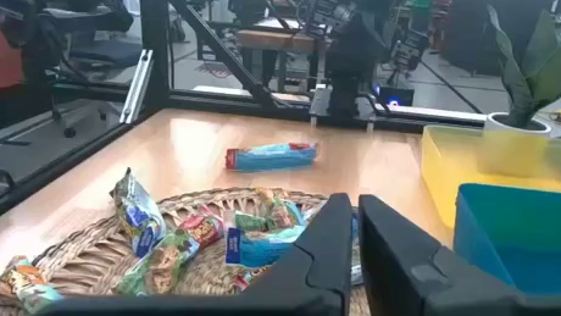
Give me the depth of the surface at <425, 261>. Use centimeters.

I'd estimate 6.6 cm.

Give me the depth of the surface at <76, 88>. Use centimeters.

I'd estimate 82.3 cm.

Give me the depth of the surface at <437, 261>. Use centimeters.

I'd estimate 6.6 cm.

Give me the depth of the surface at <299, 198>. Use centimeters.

I'd estimate 48.4 cm.

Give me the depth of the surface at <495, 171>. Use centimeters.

I'd estimate 57.9 cm.

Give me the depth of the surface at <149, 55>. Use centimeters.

I'd estimate 75.0 cm.

